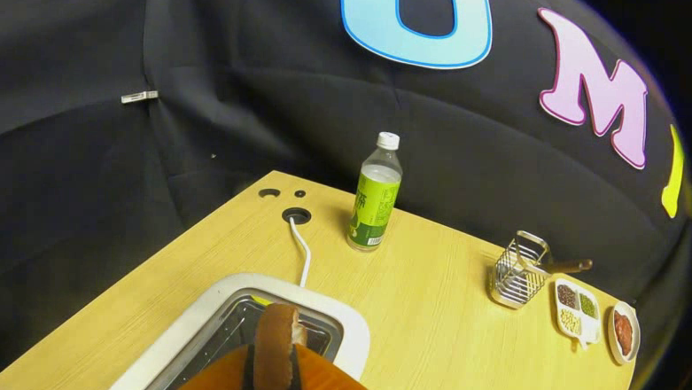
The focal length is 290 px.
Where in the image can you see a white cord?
[304, 254]

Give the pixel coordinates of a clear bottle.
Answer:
[376,192]

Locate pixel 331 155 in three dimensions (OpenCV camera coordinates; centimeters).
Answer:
(-3.0, -10.4, 66.3)

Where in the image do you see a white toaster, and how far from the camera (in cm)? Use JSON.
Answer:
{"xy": [161, 352], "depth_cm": 11.8}

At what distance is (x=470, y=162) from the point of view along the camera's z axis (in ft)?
1.854

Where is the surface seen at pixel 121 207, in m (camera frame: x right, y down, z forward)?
(-0.539, 0.017, 0.556)

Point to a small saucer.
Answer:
[624,333]

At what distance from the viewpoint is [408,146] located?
0.596 metres

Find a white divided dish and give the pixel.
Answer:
(576, 310)

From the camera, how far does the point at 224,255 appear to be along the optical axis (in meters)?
0.409

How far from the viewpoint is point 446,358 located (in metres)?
0.306

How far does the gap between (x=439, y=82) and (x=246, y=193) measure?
0.483 metres

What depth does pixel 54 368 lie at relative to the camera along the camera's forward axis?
149 millimetres

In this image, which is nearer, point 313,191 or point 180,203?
point 313,191

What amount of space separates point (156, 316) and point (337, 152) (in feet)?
1.703

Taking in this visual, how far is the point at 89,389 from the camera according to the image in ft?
0.498

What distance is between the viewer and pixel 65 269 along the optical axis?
41.4cm

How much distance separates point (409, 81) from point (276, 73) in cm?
28.7

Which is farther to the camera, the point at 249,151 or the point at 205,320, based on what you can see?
the point at 249,151

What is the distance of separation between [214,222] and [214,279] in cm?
15.8

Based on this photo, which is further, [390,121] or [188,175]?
[188,175]

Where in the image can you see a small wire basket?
(517, 272)

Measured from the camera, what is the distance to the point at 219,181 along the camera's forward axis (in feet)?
2.533
